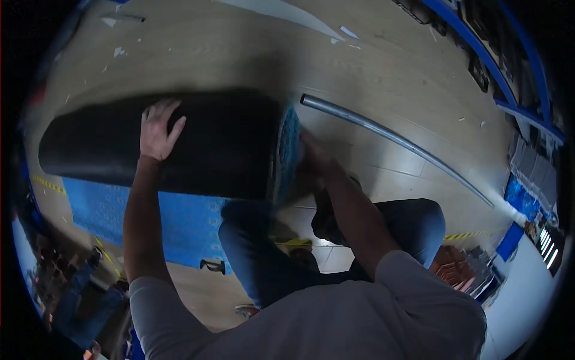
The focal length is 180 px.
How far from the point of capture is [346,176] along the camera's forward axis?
0.390 metres

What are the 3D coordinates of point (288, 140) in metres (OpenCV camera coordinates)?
(-0.006, -0.094, 0.350)

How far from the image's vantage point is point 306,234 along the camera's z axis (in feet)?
2.432

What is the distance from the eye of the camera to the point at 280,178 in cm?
37.3

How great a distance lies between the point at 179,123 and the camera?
307mm

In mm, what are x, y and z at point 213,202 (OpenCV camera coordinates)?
(-286, 52, 632)

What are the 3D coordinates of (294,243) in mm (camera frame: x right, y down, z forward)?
(14, 234, 754)

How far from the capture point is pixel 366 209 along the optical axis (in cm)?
35.6

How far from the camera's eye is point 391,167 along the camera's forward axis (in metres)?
0.654

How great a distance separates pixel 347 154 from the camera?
0.614 meters

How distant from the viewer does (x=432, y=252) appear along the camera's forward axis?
27.0 cm

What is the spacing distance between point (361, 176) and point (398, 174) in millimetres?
187

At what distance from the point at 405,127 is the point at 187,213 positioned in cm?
88.8

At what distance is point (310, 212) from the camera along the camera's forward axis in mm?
686
